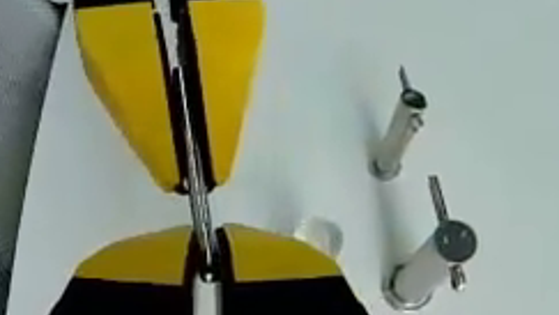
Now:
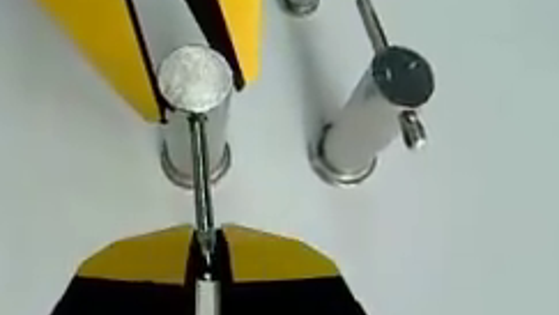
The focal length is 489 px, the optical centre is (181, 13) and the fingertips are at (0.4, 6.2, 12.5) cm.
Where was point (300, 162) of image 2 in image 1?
[374, 289]
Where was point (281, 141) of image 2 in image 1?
[362, 272]
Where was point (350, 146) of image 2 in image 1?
[414, 281]
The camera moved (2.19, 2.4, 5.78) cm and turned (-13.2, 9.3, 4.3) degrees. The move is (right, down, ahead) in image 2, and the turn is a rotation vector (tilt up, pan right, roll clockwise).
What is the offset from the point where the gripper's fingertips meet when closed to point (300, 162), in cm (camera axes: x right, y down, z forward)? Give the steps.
In image 1: (374, 289)
Lens distortion: too large to triangulate
Depth ≈ 17.3 cm
Right of the camera ≈ 4.4 cm
Down from the camera ≈ 5.6 cm
From the fingertips = (right, down, depth) − fingertips = (4.4, 5.6, 17.3) − (0.4, 6.2, 12.5) = (4.0, -0.6, 4.8) cm
Between the fingers? no
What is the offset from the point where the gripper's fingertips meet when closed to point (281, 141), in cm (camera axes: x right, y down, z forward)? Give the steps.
In image 1: (362, 272)
Lens distortion: too large to triangulate
Depth ≈ 17.8 cm
Right of the camera ≈ 3.8 cm
Down from the camera ≈ 4.9 cm
From the fingertips = (right, down, depth) − fingertips = (3.8, 4.9, 17.8) − (0.4, 6.2, 12.5) = (3.4, -1.3, 5.3) cm
Between the fingers? no
